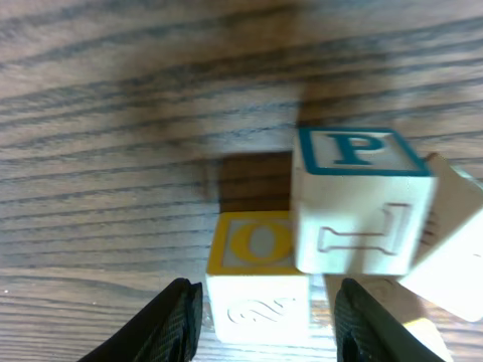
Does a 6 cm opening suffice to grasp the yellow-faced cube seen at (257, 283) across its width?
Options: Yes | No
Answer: Yes
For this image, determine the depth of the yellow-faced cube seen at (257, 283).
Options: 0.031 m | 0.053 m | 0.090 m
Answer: 0.090 m
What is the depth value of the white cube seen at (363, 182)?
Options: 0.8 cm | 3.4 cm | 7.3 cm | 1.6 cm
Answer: 7.3 cm
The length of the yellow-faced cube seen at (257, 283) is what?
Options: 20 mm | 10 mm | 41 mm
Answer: 41 mm
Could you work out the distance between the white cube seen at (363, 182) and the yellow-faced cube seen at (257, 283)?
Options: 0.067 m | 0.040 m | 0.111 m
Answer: 0.040 m
